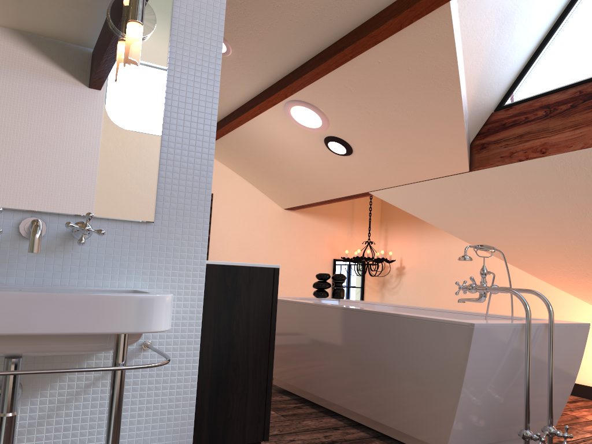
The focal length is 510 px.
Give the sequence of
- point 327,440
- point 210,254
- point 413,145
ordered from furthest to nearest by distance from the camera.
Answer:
point 210,254 > point 413,145 > point 327,440

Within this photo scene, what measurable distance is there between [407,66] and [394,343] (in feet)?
4.88

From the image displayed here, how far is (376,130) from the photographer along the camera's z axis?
348 cm

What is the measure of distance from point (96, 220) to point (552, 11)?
2.78 meters

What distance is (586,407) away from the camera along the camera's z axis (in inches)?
142

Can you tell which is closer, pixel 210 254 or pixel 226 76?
pixel 226 76

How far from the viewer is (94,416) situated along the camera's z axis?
54.1 inches

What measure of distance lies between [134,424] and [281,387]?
2.31 metres

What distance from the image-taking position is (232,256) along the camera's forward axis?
5.29 meters

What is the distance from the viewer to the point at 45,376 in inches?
51.8

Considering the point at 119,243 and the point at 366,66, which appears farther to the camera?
the point at 366,66

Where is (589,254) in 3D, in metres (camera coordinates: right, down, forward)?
(1.74, 0.07, 3.03)

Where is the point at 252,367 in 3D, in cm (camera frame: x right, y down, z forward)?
(-16, 46, 187)

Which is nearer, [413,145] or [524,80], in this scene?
[524,80]

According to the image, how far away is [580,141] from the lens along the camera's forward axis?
2.72 m

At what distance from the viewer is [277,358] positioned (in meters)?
3.59

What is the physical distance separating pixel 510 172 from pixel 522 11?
0.90 m

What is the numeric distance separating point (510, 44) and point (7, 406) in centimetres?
298

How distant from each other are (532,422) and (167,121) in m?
2.17

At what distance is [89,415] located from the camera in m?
1.37

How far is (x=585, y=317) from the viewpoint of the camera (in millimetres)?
3958

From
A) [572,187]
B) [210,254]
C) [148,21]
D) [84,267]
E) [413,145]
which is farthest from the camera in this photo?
[210,254]

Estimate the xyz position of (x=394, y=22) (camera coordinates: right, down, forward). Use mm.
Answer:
(474, -1058, 2462)
